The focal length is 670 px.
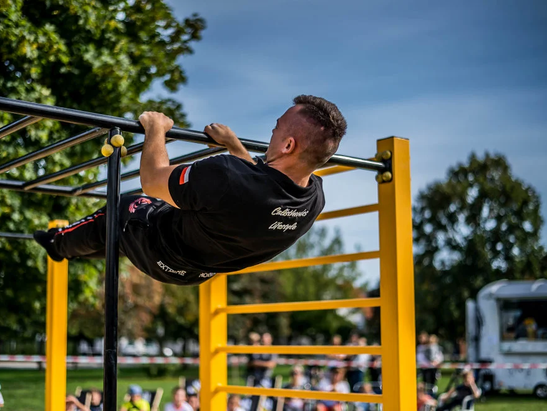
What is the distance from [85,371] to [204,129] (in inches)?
1155

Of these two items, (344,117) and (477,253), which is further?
(477,253)

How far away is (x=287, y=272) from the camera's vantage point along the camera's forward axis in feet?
155

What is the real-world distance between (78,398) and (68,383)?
1389 centimetres

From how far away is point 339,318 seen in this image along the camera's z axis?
48273mm

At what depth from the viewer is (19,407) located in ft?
47.7

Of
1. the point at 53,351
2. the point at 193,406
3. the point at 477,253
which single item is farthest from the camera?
the point at 477,253

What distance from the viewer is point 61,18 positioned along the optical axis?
774 centimetres

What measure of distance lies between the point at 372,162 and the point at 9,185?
2.07 m

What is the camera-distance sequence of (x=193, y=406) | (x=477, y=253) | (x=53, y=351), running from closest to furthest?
(x=53, y=351) < (x=193, y=406) < (x=477, y=253)

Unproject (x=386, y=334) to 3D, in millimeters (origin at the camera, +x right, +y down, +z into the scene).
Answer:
(510, 582, 3029)

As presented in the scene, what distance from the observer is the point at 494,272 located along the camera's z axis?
115 feet

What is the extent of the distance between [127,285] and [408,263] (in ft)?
66.3

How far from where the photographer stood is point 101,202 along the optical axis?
8.47m

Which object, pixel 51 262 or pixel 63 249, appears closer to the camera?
pixel 63 249

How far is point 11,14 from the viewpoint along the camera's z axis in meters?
6.72

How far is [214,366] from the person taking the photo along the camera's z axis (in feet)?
13.7

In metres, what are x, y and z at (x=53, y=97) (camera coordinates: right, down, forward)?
(-2.59, -1.26, 7.83)

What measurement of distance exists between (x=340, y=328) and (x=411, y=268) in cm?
4539

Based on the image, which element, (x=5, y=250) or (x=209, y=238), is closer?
(x=209, y=238)

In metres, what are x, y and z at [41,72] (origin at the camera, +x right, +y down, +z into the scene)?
(-2.70, -1.54, 7.76)

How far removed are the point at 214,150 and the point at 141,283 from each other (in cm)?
2128

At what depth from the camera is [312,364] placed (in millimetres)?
17090
